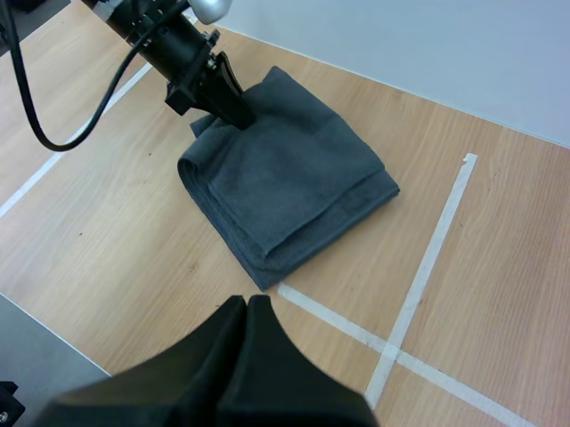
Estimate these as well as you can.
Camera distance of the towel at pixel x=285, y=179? 14.2 inches
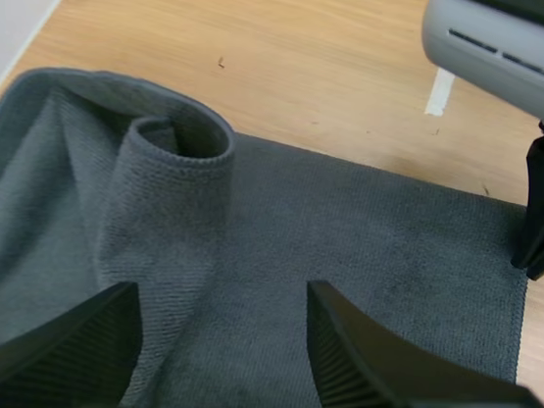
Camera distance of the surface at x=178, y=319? 6.8 inches
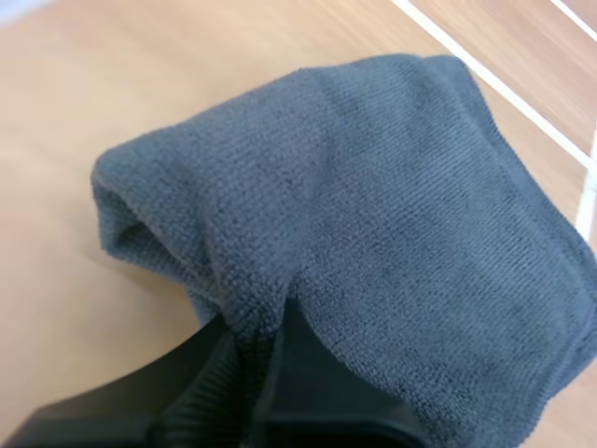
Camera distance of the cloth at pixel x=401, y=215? 6.1 inches
